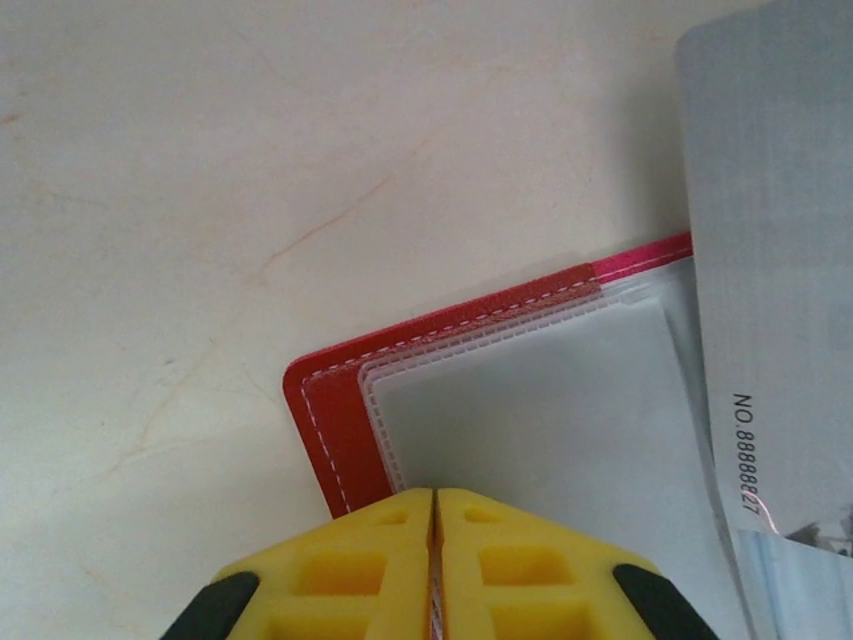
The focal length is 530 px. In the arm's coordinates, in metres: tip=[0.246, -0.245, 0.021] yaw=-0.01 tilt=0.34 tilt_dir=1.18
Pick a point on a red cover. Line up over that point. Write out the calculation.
Red cover: at (321, 383)
Going straight down, the gripper lands at: (433, 503)
Offset right in the picture ≈ -0.019 m
Offset up in the picture ≈ 0.024 m
Picture right, in the arm's axes = (cos(yaw), sin(yaw)) = (cos(-0.01), sin(-0.01)) = (1.000, -0.010)
Picture up, in the arm's axes = (-sin(yaw), cos(yaw)) = (0.010, 1.000)
Move = offset right * picture right + offset up * picture up = -0.019 * (1.000, -0.010) + 0.024 * (0.010, 1.000) = (-0.019, 0.024) m
Target = tip + move = (0.246, -0.245) + (-0.019, 0.024) = (0.227, -0.221) m
Distance to move = sqrt((-0.019)^2 + 0.024^2) = 0.031 m
Lined up to begin with (within 0.02 m)? 0.031 >= 0.02, so no
